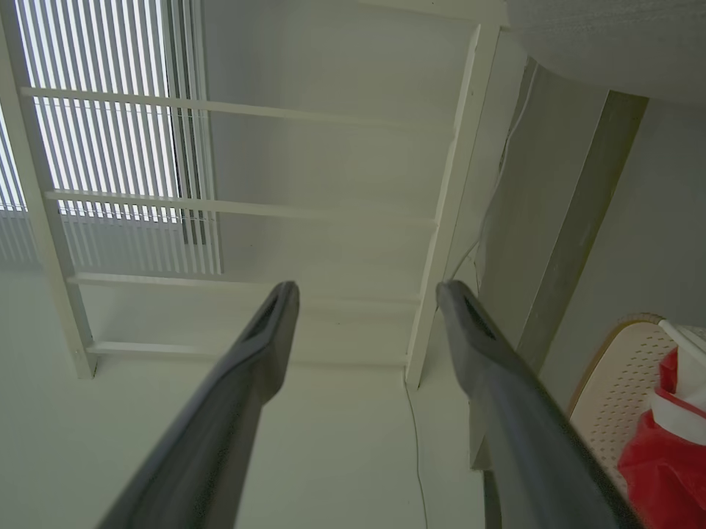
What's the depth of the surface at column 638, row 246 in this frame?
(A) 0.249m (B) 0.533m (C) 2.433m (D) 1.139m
B

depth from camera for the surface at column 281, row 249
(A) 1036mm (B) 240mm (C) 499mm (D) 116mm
A

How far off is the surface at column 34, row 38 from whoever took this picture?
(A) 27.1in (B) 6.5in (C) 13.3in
A

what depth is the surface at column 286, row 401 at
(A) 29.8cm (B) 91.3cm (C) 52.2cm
B

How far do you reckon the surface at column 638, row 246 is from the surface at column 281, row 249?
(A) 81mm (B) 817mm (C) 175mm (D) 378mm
B

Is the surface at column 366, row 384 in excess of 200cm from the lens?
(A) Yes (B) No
B

